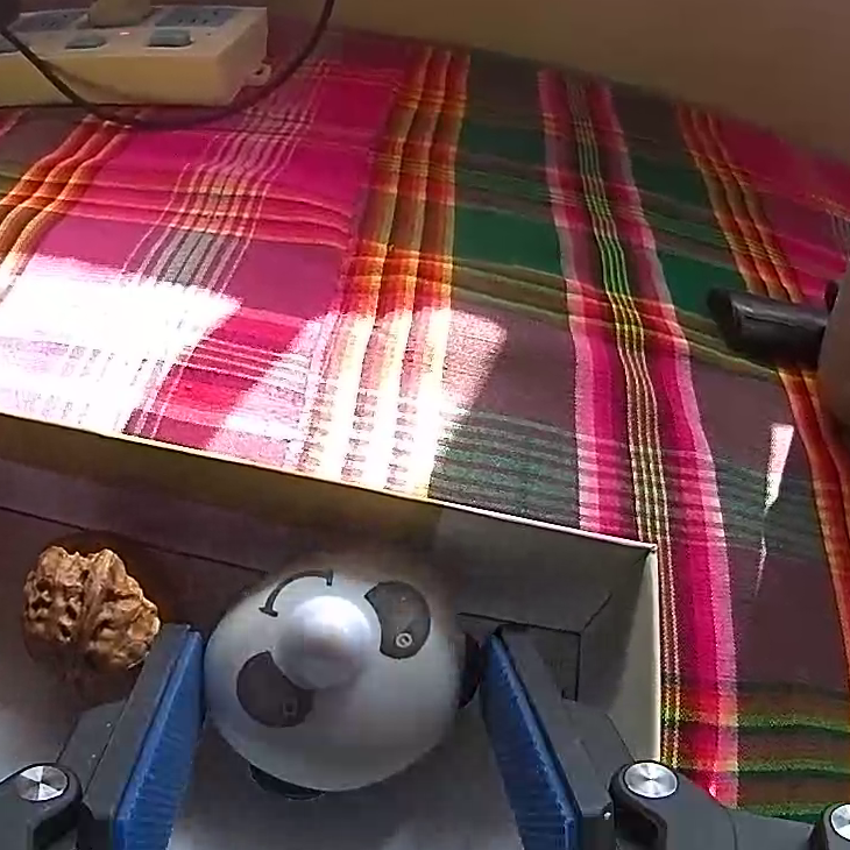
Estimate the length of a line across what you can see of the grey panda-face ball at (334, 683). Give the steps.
True span ≈ 3.9 cm
Edges: (334, 558), (334, 790)
Apparent span = 790 - 558 = 232 px
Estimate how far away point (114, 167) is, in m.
0.24
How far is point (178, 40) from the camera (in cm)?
26.7
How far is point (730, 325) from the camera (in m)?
0.20
